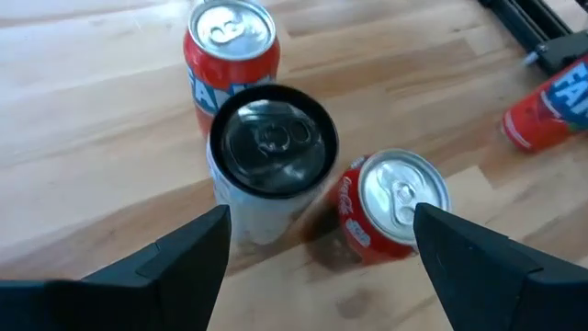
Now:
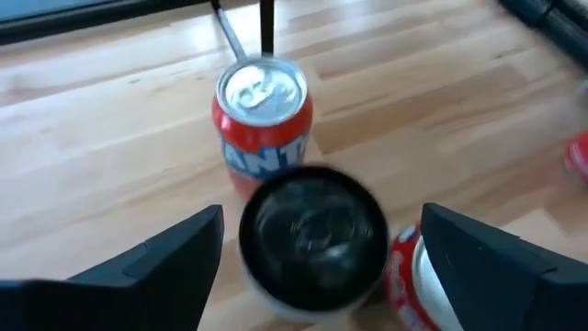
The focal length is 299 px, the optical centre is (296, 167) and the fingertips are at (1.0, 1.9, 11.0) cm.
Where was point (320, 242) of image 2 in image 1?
[281, 146]
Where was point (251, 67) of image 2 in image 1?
[222, 8]
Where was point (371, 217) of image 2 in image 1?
[326, 137]
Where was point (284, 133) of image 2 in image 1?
[252, 70]
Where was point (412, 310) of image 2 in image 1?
[357, 222]
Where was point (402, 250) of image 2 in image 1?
[351, 176]
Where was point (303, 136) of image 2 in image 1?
[270, 78]
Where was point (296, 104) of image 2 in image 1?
[265, 43]
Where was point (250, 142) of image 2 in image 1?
[219, 77]
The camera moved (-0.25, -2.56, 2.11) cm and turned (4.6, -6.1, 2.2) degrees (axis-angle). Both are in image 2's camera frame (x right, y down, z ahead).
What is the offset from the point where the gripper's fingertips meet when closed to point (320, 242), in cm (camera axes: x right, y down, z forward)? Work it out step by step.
Same point in image 1: (281, 146)
Lens distortion: small
With the camera's turn undone = (281, 146) rotated by (-4.6, 6.1, -2.2) degrees = (313, 170)
Parallax in y = 170 − 242 = -72 px
Pixels from centre = 170 − 167 = 3 px
Depth = (focal length × move down − pixels from centre × move ahead) ÷ parallax = (299 × (-2.56) − 3 × 2.11) ÷ (-72) = (-765.44 − 6.33) ÷ (-72) = -771.77 ÷ (-72) = 10.7 cm
Right of the camera = (x − centre x) × depth ÷ focal length = (320 − 296) × 10.7 ÷ 299 = 0.9 cm
Down from the camera = (y − centre y) × depth ÷ focal length = (242 − 167) × 10.7 ÷ 299 = 2.7 cm
From the fingertips = (right, down, depth) − fingertips = (0.9, 2.7, 10.7) − (1.0, 1.9, 11.0) = (-0.1, 0.8, -0.3) cm
Is that point where the fingertips would close? yes
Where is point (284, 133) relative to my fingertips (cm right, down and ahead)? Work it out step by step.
Same point in image 1: (252, 70)
Lens distortion: small
With the camera's turn undone = (252, 70) rotated by (-4.6, 6.1, -2.2) degrees = (282, 98)
Parallax in y = 98 − 133 = -35 px
Pixels from centre = 98 − 167 = -69 px
Depth = (focal length × move down − pixels from centre × move ahead) ÷ parallax = (299 × (-2.56) − (-69) × 2.11) ÷ (-35) = (-765.44 − (-145.59)) ÷ (-35) = -619.85 ÷ (-35) = 17.7 cm
Right of the camera = (x − centre x) × depth ÷ focal length = (284 − 296) × 17.7 ÷ 299 = -0.7 cm
Down from the camera = (y − centre y) × depth ÷ focal length = (133 − 167) × 17.7 ÷ 299 = -2.0 cm
From the fingertips = (right, down, depth) − fingertips = (-0.7, -2.0, 17.7) − (1.0, 1.9, 11.0) = (-1.7, -3.9, 6.7) cm
Is that point where the fingertips would close? no
